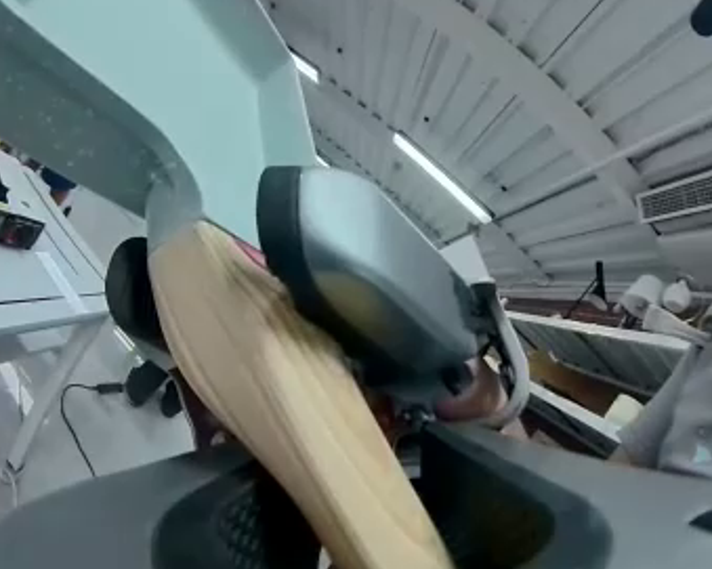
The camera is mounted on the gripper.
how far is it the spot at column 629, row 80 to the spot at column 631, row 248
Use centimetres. Around 156 centimeters.
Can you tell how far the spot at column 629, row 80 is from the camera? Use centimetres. Around 115 centimeters.
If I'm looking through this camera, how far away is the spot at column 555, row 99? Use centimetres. Around 159 centimeters.
